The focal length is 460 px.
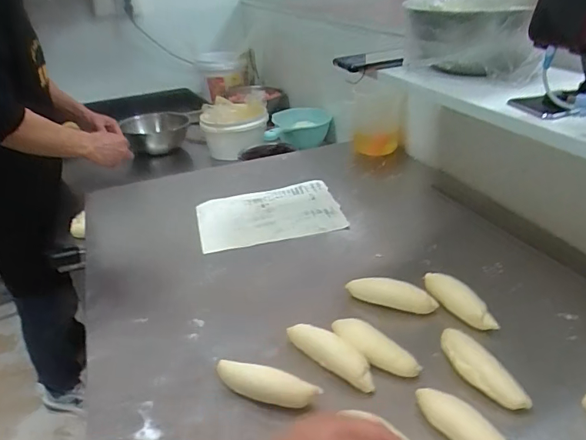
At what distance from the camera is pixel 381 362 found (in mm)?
512

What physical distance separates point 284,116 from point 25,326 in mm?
940

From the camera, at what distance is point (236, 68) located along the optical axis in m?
1.697

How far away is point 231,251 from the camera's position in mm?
743

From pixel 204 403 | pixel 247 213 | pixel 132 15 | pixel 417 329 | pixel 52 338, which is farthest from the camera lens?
pixel 132 15

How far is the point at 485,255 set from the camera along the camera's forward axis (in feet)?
2.244

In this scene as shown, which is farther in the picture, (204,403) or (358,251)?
(358,251)

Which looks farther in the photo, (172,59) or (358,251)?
(172,59)

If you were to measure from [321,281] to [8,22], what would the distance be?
789mm

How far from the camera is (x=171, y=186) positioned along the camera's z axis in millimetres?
1016

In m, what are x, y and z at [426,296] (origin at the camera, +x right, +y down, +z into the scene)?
(0.169, 0.097, 0.587)

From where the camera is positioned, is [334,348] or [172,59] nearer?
[334,348]

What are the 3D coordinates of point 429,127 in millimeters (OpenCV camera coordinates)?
(271, -184, 921)

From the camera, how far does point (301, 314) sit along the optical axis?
24.74 inches

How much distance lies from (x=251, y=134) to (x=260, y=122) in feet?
0.167

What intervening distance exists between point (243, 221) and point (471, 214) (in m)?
0.387

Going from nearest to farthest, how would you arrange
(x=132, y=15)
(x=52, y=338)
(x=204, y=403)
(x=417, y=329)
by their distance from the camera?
(x=204, y=403)
(x=417, y=329)
(x=52, y=338)
(x=132, y=15)

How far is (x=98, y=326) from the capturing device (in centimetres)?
60.9

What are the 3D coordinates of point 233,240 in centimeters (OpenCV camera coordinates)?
(-9.7, 3.3, 75.8)

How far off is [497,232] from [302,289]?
1.024 feet

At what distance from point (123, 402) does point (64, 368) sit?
3.406 feet

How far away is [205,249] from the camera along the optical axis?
740mm

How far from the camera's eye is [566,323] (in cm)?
56.2
